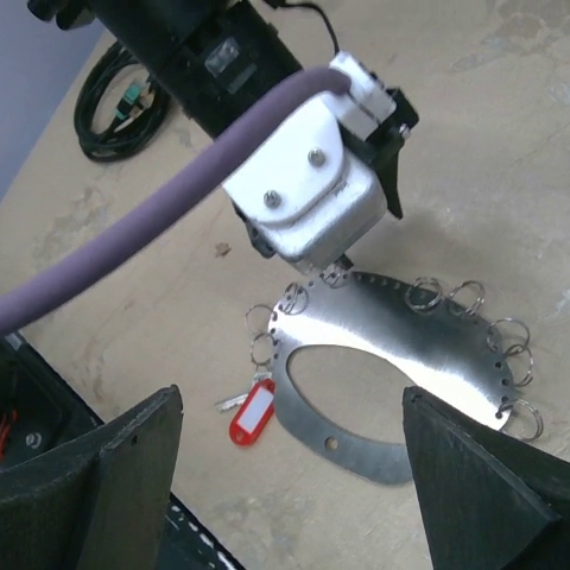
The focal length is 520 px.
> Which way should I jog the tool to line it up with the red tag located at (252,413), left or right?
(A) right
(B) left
(B)
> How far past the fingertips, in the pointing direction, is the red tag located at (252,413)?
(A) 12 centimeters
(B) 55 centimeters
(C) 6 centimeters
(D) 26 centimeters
(A)
